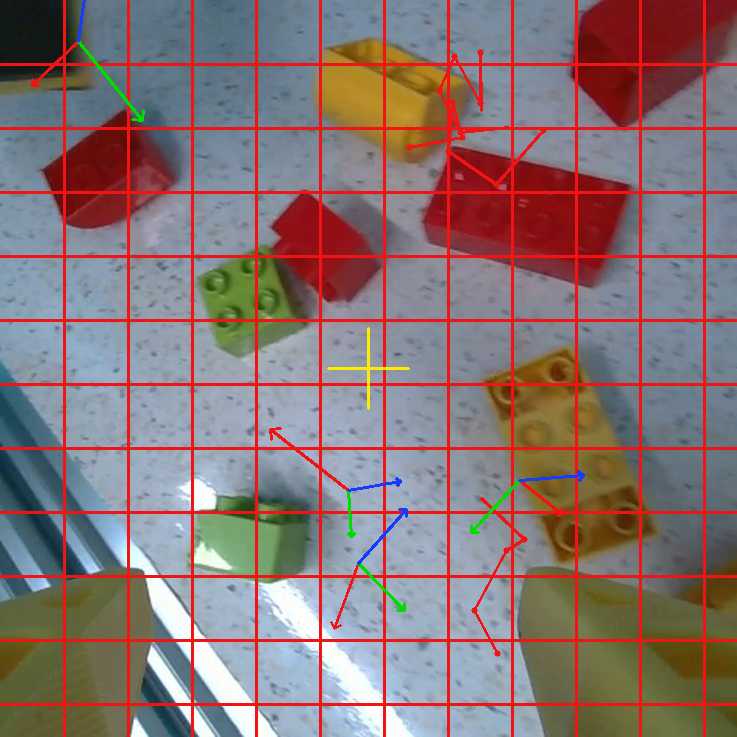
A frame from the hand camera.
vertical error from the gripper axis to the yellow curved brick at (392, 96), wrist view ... Up 7cm
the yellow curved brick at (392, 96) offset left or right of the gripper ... Right 2cm
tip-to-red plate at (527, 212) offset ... Right 7cm, up 3cm and forward 14cm
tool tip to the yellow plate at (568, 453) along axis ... 9cm
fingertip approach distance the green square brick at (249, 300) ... 15cm
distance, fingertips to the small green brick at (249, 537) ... 11cm
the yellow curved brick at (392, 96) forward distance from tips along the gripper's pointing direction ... 16cm
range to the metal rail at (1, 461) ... 27cm
